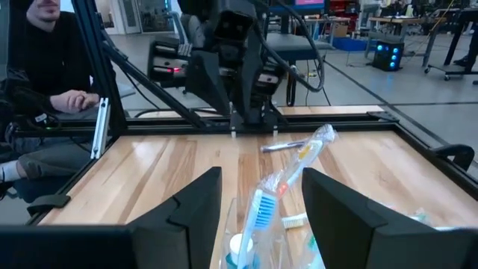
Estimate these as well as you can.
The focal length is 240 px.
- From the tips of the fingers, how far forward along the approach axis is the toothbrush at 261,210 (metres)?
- 0.046 metres
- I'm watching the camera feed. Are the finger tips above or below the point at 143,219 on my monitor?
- above
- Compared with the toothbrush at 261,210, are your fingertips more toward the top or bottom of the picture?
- top
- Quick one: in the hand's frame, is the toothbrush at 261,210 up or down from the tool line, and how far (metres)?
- down by 0.055 metres
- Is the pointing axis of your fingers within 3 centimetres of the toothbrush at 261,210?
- no
